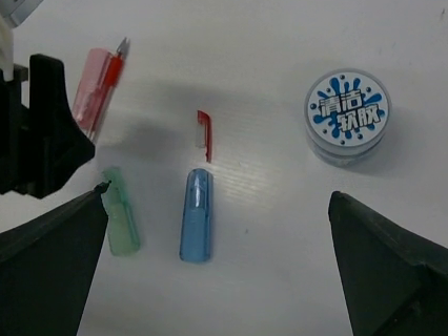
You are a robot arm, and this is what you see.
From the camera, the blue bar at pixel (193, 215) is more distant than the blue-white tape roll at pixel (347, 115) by 7.3 cm.
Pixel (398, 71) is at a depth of 36.4 cm.
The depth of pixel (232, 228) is 37.6 cm.
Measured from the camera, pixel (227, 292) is 36.7 cm away.
